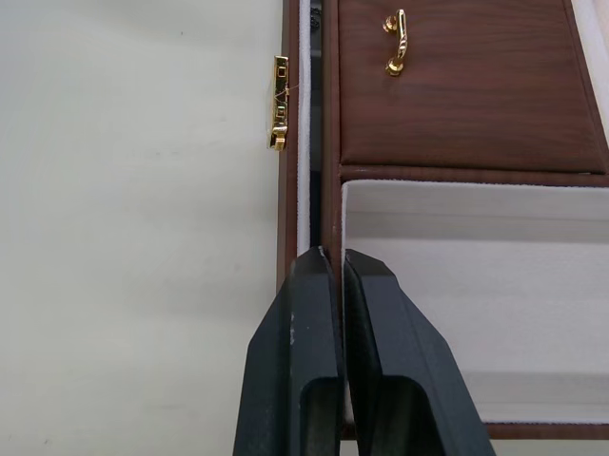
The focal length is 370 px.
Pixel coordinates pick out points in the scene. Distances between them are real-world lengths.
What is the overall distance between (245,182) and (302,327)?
0.123m

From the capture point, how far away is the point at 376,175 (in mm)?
101

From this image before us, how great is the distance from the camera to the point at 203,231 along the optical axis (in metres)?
0.171

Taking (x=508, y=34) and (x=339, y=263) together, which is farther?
(x=508, y=34)

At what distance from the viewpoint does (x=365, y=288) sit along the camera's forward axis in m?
0.073

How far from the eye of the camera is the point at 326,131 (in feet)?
0.342

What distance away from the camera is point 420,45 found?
0.112m

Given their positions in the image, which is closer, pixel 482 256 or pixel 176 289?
pixel 482 256

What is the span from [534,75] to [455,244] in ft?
0.190

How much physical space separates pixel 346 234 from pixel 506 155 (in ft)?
0.165

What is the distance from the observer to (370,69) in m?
0.110

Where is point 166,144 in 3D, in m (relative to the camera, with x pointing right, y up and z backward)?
(-0.066, 0.039, -0.177)

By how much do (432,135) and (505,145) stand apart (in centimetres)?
2.2

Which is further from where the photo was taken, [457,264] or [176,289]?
[176,289]

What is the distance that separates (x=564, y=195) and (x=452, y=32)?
0.195ft

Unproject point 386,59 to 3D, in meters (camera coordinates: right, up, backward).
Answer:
(0.025, 0.050, -0.111)

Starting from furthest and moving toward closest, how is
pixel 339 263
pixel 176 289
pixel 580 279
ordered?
pixel 176 289, pixel 580 279, pixel 339 263

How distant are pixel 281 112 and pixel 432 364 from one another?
0.279ft

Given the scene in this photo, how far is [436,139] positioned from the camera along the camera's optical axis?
0.103 meters

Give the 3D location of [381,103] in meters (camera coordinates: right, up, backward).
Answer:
(0.022, 0.035, -0.106)

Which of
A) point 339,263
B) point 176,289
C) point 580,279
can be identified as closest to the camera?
point 339,263

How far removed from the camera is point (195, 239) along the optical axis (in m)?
0.170

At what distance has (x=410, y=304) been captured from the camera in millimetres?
70
